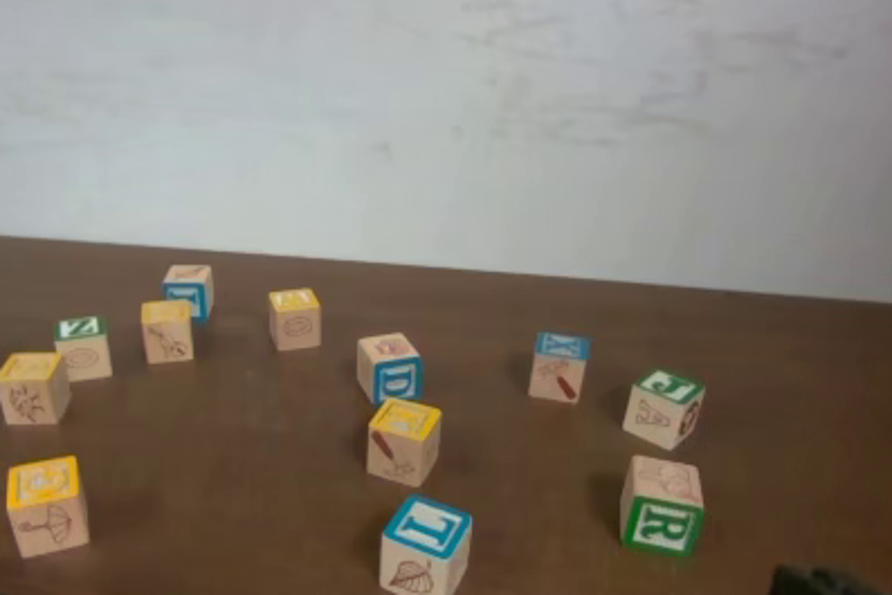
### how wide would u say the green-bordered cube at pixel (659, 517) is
About 0.034 metres.

